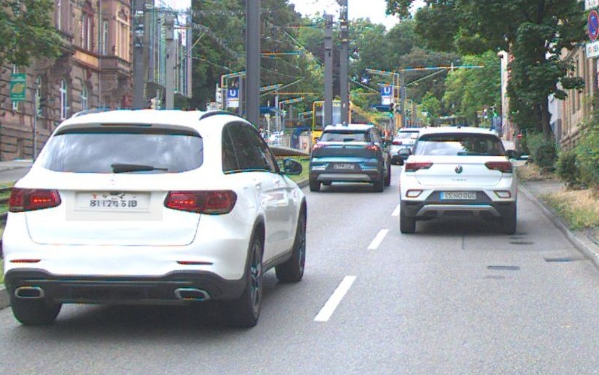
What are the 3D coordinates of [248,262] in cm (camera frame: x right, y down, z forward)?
(-38, 54, 933)

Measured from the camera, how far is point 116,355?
882 cm

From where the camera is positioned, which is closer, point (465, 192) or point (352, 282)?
point (352, 282)

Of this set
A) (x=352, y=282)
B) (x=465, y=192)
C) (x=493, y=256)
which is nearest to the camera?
(x=352, y=282)

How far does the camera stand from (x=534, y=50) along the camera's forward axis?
1291 inches

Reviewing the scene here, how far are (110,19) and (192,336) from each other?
7430cm

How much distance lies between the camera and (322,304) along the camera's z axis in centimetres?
1108

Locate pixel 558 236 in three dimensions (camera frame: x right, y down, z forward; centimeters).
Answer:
(396, 73, 1841)

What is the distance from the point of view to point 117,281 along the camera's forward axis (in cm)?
838

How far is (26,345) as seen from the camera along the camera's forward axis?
30.1 feet

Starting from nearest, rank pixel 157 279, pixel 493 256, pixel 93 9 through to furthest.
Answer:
pixel 157 279, pixel 493 256, pixel 93 9

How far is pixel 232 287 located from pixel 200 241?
471 mm

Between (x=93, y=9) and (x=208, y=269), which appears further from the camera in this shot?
(x=93, y=9)

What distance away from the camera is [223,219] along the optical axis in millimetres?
8648

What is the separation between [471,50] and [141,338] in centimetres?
3568

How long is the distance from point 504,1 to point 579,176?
10.0 metres

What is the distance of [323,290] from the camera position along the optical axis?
40.0 feet

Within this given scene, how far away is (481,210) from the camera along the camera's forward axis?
675 inches

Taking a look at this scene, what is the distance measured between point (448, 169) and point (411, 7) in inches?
875

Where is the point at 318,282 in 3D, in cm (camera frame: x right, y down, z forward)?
(20, 95, 1297)

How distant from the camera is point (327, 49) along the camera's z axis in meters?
55.6

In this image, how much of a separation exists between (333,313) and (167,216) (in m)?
2.61
